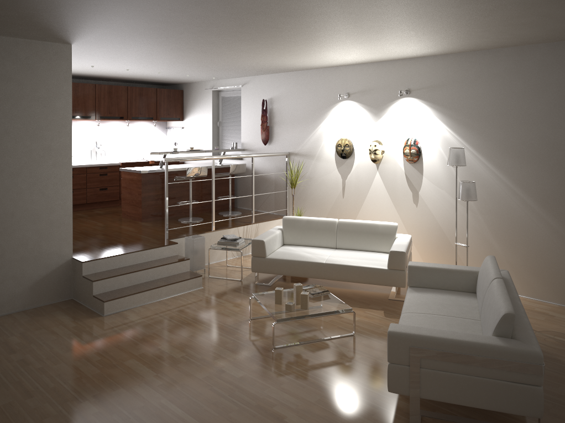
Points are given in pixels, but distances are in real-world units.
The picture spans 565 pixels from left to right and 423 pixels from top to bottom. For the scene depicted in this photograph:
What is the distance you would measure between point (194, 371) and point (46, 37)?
3488 mm

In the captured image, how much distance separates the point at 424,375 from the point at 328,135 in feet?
14.9

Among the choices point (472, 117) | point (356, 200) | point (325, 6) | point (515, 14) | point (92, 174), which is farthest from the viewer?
point (92, 174)

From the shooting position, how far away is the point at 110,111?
860 centimetres

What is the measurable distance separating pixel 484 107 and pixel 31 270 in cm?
531

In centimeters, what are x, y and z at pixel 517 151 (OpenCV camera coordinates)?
(263, -67, 538)

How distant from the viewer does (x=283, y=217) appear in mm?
6379

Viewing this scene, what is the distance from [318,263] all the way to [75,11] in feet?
11.6

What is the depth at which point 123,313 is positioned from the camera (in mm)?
5127

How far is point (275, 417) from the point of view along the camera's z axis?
3.39 metres

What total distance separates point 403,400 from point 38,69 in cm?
457

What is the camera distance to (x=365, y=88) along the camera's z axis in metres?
6.64

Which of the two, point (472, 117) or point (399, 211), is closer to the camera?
point (472, 117)

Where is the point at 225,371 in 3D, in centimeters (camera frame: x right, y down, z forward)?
(-44, 122, 398)

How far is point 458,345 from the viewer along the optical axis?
312cm

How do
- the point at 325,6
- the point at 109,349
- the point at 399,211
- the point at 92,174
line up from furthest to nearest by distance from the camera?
the point at 92,174
the point at 399,211
the point at 109,349
the point at 325,6

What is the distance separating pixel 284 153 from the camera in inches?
305

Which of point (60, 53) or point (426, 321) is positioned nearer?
point (426, 321)

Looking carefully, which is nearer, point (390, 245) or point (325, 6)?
point (325, 6)

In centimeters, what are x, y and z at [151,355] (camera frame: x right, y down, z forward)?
(-108, 117, 423)

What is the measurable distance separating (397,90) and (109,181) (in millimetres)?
5401

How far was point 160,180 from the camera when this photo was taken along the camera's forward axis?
7627 mm

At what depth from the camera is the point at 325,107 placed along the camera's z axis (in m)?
7.17
